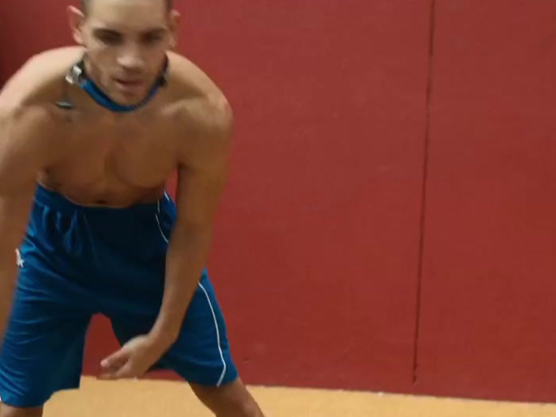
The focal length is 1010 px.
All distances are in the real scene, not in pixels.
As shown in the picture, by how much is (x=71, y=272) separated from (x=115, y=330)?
0.58 ft

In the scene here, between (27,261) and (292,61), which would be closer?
(27,261)

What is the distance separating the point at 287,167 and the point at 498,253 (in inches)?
22.7

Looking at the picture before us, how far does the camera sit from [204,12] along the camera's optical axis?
98.5 inches

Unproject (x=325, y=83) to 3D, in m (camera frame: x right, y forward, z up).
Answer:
(0.12, 2.49, 0.31)

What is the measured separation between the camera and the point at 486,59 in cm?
242

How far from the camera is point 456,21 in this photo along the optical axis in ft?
7.91

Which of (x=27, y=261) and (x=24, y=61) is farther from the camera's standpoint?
(x=24, y=61)

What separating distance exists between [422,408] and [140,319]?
0.99m

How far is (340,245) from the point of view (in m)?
2.59

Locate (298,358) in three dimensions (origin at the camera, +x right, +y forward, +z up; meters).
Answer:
(0.05, 2.70, -0.40)

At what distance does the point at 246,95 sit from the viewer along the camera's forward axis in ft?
8.30

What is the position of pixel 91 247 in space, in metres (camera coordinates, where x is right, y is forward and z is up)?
(-0.33, 1.82, -0.07)

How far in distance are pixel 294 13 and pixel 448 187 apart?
58 centimetres

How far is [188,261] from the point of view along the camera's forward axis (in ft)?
5.74

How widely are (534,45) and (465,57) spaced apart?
165 mm

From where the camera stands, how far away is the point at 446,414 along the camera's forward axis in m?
2.57

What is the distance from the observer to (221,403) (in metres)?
1.96

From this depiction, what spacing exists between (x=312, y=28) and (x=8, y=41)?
77cm

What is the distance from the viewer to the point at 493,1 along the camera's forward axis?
2.40 meters
